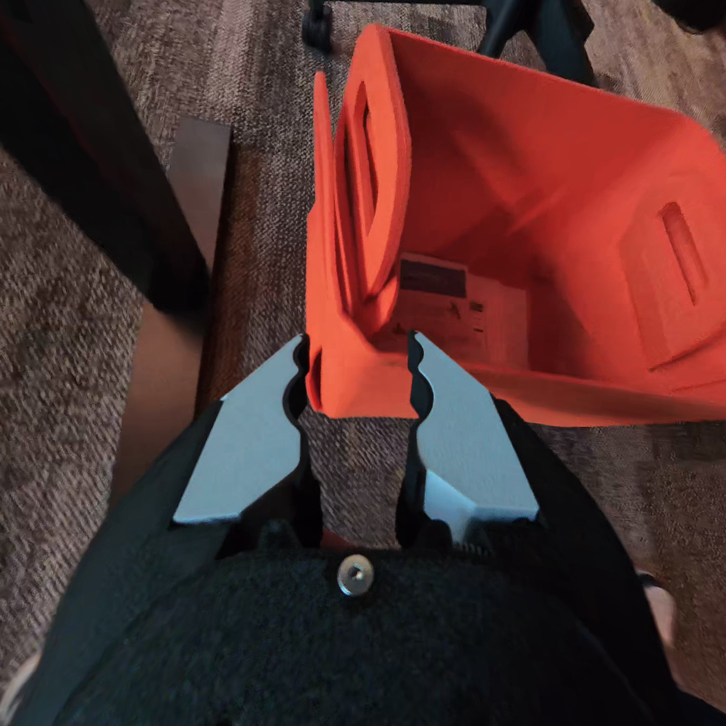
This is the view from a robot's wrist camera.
> Is the gap between the camera and point column 687, row 222 smaller than 710 mm?
(A) No
(B) Yes
(B) Yes
> How far into the scene is point column 494, row 526, counting from the camera?
(A) 32 mm
(B) 61 mm
(B) 61 mm
> Which object has the greater depth, point column 712, row 34 or point column 270, row 71?
(A) point column 270, row 71
(B) point column 712, row 34
(B) point column 712, row 34
> Quick one: depth of point column 436, row 223?
(A) 1552 mm
(B) 836 mm
(C) 451 mm
(D) 243 mm
(C) 451 mm
> How much is the distance from point column 129, row 511 to point column 712, row 34?
(A) 1086 mm
(B) 1992 mm
(B) 1992 mm
